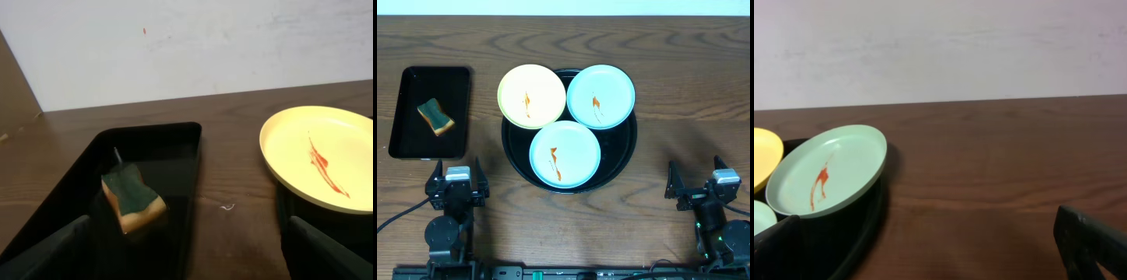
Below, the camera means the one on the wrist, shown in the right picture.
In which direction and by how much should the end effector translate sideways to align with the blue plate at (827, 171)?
left by 14.5 cm

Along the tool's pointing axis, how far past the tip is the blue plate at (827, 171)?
25.5 cm

